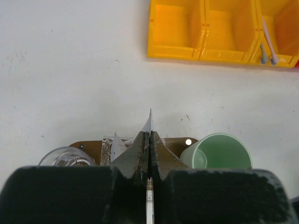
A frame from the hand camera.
Let me know the depth of the tray at (91, 146). [centimeters]
36.3 centimeters
Let me know the depth of pixel (85, 76). [centimeters]
42.2 centimeters
Let me know the depth of pixel (143, 85). [centimeters]
42.9 centimeters
Let me know the depth of pixel (210, 73). [centimeters]
45.2 centimeters
Let me know the depth of pixel (221, 114). [centimeters]
43.0 centimeters
Let me know the depth of pixel (264, 75). [centimeters]
46.4 centimeters
Find the depth of pixel (284, 187). [centimeters]
40.4 centimeters
Is the separation between pixel (202, 96) and the camera under 69 centimeters?
yes
